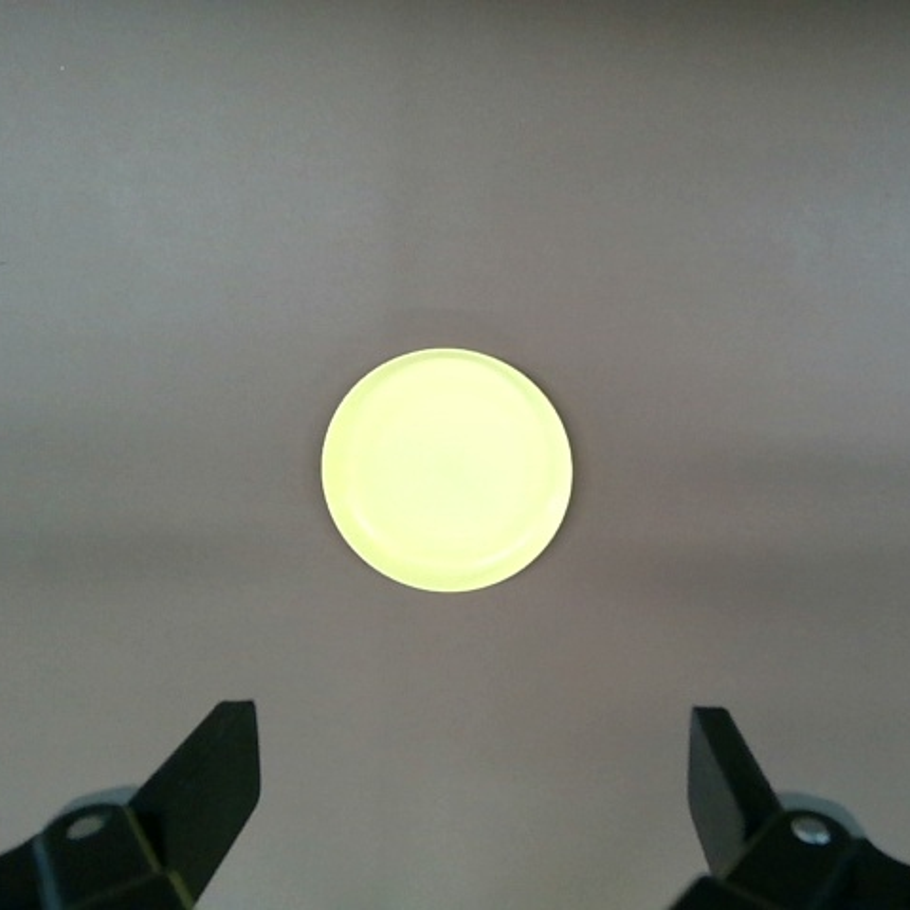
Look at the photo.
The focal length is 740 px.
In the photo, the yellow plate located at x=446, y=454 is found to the left of the gripper.
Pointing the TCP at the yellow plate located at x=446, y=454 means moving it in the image up.
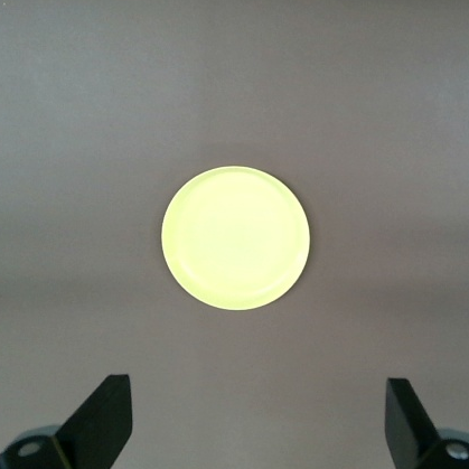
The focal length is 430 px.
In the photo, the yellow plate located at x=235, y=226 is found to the left of the gripper.
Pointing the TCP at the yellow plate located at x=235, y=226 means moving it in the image up.
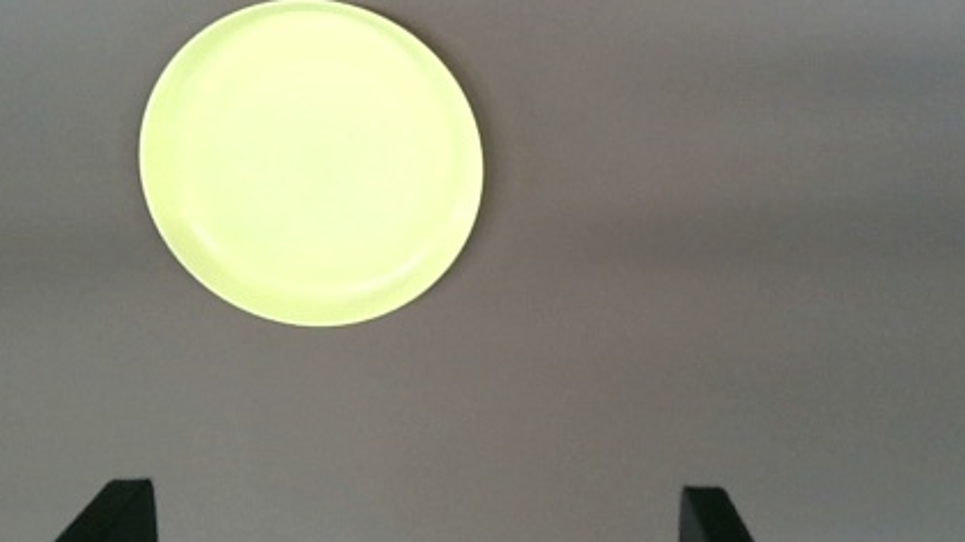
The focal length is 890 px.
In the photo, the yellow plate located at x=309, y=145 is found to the left of the gripper.
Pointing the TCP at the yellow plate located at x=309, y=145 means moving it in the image up.
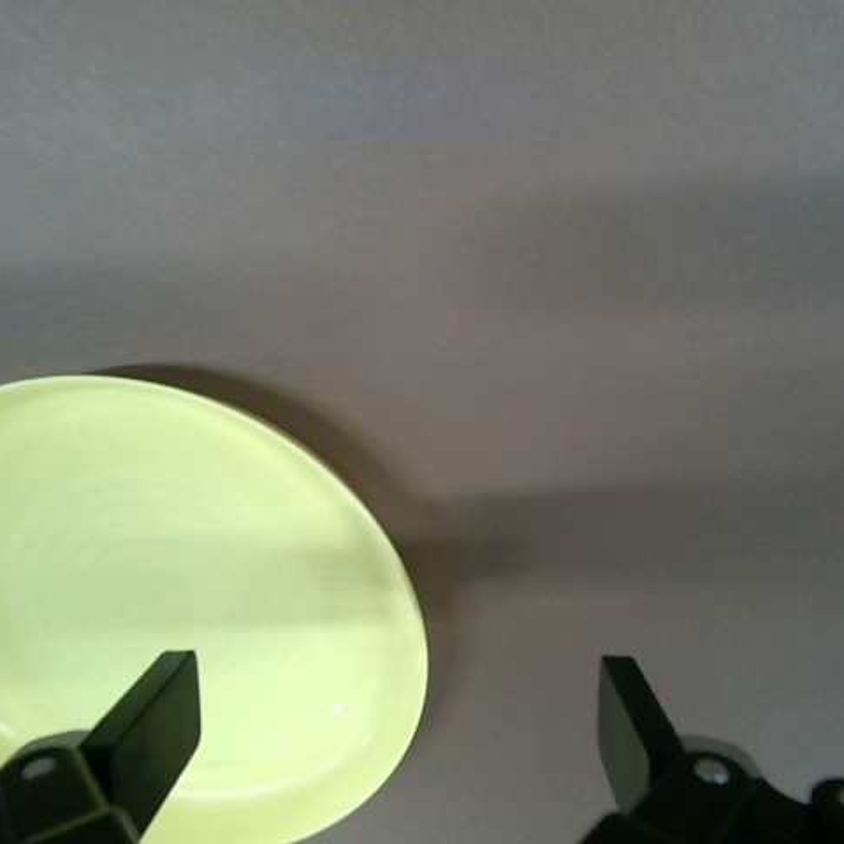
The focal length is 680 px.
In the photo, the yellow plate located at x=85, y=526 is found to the left of the gripper.
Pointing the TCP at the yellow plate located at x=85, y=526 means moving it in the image up.
